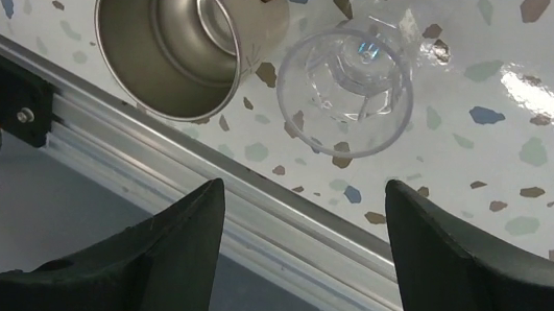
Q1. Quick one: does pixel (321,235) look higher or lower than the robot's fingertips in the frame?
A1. lower

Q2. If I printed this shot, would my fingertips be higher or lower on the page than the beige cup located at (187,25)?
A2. lower

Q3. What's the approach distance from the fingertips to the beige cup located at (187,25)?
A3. 0.136 m

